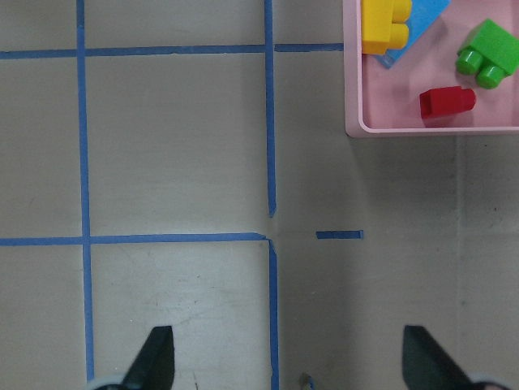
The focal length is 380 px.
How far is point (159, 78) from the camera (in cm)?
48.2
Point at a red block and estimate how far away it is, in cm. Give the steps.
Location: (447, 103)
Endpoints: (445, 87), (450, 116)
Size in pixels = √((450 - 445)² + (116 - 87)²) = 29 px
Actual size ≈ 3.5 cm
Depth = focal length × actual size / size in pixels = 380 × 3.5 / 29 = 45.9 cm
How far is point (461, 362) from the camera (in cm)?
48.7
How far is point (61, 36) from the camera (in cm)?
48.2
